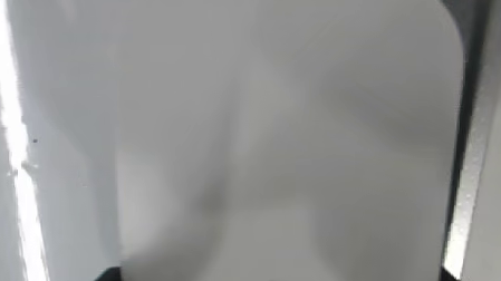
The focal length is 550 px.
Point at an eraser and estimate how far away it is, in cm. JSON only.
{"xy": [276, 139], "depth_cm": 9.0}
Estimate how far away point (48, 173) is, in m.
0.15
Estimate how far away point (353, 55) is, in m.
0.09
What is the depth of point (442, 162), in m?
0.09
